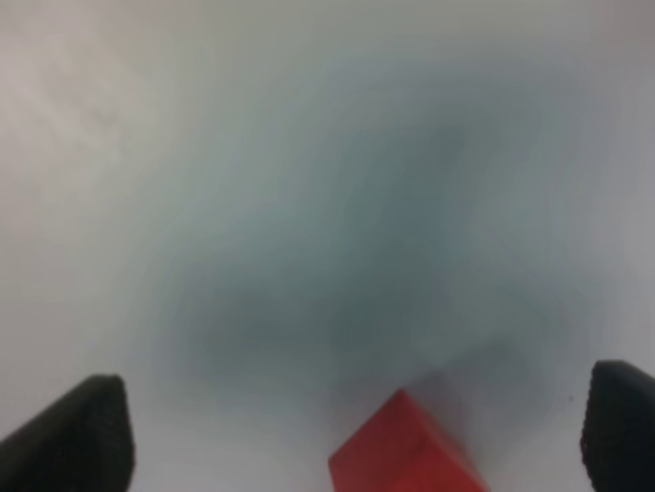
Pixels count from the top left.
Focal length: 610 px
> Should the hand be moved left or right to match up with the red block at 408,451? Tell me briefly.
Right for the red block at 408,451.
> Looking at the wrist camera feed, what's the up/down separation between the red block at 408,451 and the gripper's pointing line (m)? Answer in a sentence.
Shift 0.061 m down to line up.
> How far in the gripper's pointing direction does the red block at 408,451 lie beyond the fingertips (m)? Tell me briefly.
Still 0.060 m.
